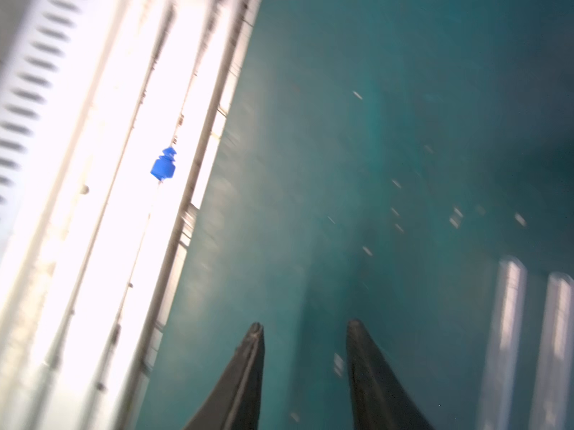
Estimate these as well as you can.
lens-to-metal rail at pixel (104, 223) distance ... 0.170 m.
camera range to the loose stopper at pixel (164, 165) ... 0.174 m.
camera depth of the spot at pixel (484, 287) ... 0.192 m.
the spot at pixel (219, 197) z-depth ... 0.178 m.
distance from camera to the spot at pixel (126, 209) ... 0.172 m.
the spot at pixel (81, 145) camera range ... 0.170 m.
